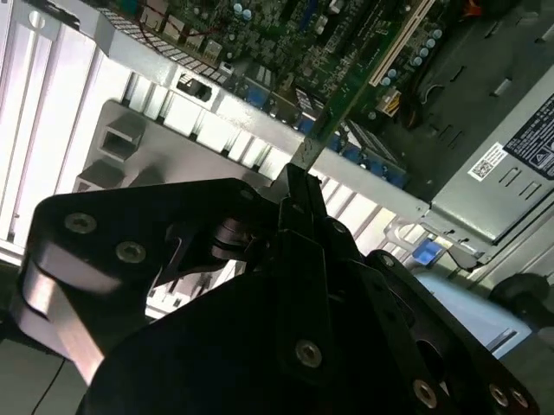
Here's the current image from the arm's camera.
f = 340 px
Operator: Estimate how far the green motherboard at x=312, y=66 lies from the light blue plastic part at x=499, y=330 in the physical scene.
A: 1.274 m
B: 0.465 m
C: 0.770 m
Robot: B: 0.465 m
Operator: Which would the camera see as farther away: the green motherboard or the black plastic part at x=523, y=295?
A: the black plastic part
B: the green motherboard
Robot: A: the black plastic part
